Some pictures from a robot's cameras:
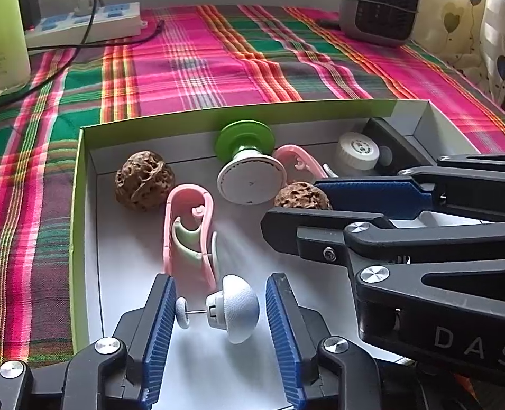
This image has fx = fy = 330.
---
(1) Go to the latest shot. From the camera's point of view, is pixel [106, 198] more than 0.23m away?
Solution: no
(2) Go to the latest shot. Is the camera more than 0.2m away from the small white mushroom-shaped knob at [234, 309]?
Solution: no
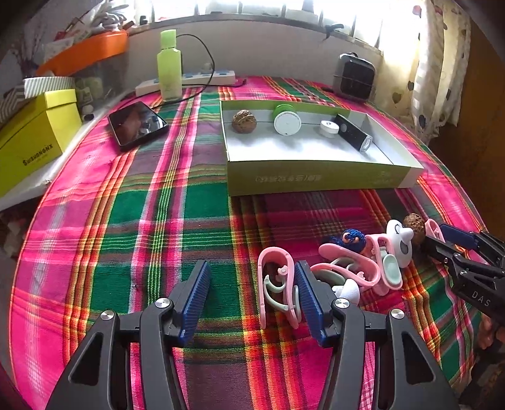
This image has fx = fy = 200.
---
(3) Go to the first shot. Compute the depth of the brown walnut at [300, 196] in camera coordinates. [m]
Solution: approximately 0.139m
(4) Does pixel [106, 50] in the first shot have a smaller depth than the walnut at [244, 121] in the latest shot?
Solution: no
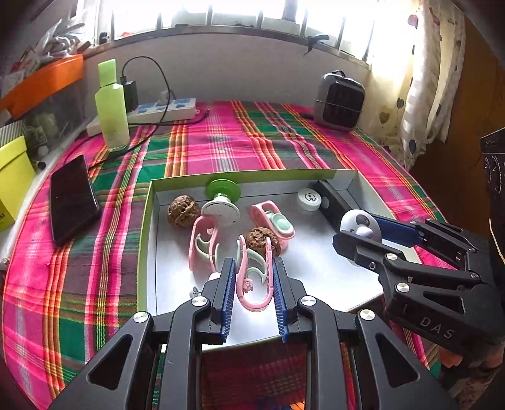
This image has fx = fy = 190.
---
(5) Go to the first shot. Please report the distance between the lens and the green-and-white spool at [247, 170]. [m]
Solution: approximately 0.152m
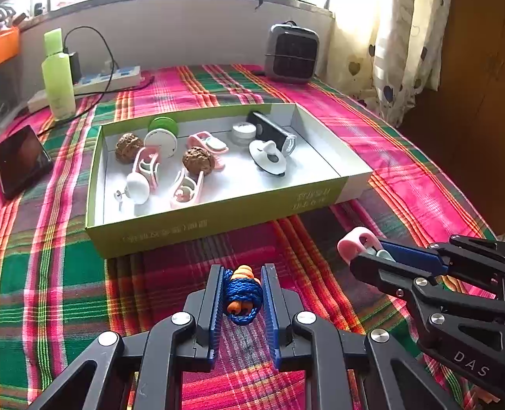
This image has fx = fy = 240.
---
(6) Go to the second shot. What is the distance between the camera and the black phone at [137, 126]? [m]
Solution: approximately 0.237m
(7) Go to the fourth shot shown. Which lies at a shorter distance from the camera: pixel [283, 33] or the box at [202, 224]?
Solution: the box at [202, 224]
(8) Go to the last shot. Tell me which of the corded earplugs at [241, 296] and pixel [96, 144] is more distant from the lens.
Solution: pixel [96, 144]
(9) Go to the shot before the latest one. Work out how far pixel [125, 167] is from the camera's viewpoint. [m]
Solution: approximately 0.226m
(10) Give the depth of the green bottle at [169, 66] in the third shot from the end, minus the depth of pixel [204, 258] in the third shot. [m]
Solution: 0.138m
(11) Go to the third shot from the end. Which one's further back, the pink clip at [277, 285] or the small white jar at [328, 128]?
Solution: the small white jar
